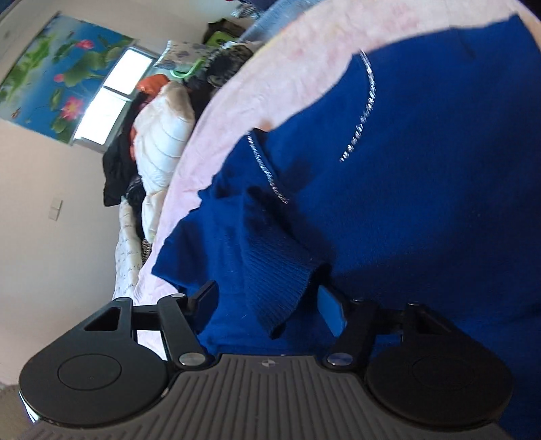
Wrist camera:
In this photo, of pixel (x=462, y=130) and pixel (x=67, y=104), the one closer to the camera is pixel (x=462, y=130).
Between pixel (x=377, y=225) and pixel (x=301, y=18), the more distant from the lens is pixel (x=301, y=18).
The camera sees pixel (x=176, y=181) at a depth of 602 millimeters.
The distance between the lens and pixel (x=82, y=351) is 48 millimeters.
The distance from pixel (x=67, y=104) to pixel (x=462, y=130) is 2527 millimeters.
